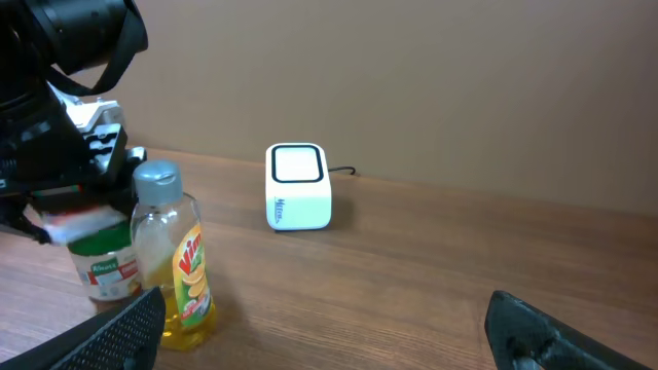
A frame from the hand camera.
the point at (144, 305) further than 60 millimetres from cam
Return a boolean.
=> True
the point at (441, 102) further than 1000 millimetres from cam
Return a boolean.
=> False
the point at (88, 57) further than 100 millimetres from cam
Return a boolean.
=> True
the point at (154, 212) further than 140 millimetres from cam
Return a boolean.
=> True
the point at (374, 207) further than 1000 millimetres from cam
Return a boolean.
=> False
